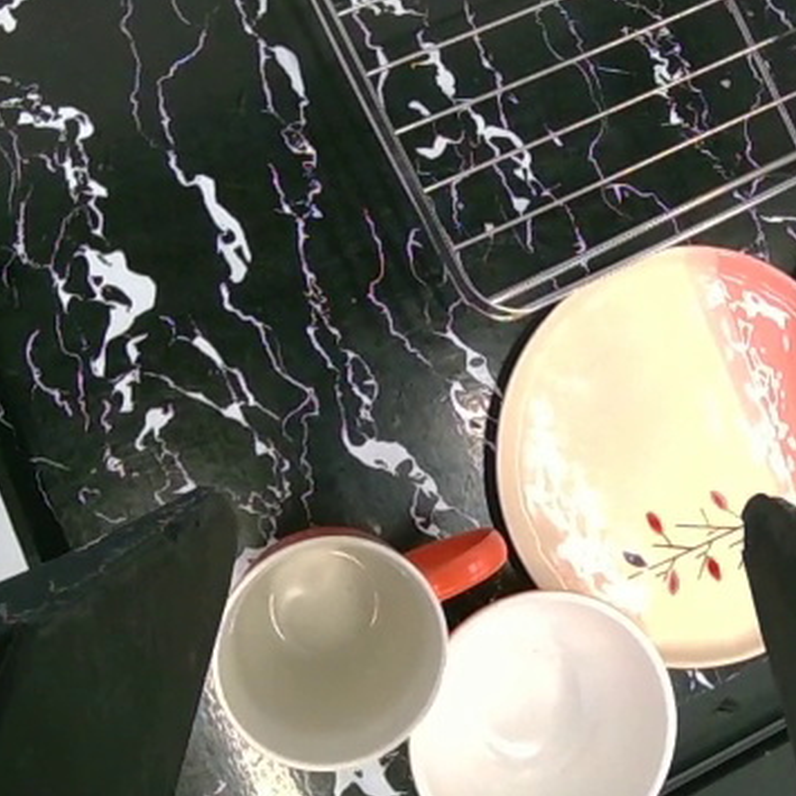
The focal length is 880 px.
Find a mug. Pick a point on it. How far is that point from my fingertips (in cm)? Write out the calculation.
Where the fingertips would meet: pixel (492, 505), depth ≈ 14.9 cm
Mug: pixel (328, 664), depth ≈ 32.9 cm
Forward = object depth − fingertip depth = 32.9 − 14.9 = 18.0 cm
Right of the fingertips ≈ -6.4 cm
Down from the fingertips ≈ 8.4 cm
Total distance = √(forward² + right² + down²) = √(18.0² + (-6.4)² + 8.4²) = 20.9 cm
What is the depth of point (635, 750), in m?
0.388
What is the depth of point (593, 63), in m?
0.450
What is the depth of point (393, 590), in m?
0.324
